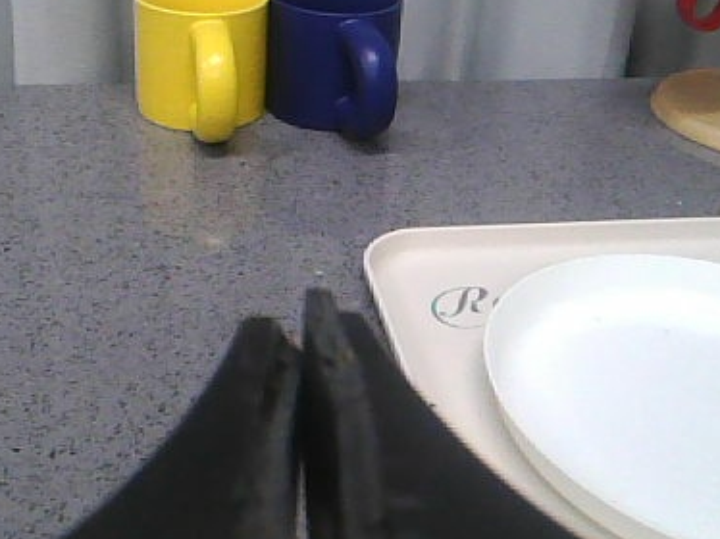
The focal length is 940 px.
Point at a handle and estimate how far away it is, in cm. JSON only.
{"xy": [212, 110], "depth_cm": 57.0}
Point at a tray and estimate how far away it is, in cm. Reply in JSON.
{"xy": [436, 278], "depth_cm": 47.0}
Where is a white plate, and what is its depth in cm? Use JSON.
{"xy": [713, 409], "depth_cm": 38.8}
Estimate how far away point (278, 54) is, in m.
0.628
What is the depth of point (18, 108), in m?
0.641
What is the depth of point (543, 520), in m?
0.072
